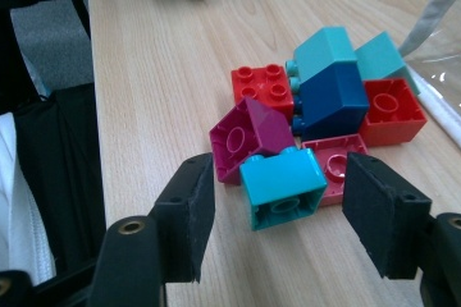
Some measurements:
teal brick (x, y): (283, 186)
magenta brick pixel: (246, 136)
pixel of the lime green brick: No lime green brick in view.
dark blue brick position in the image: (328, 96)
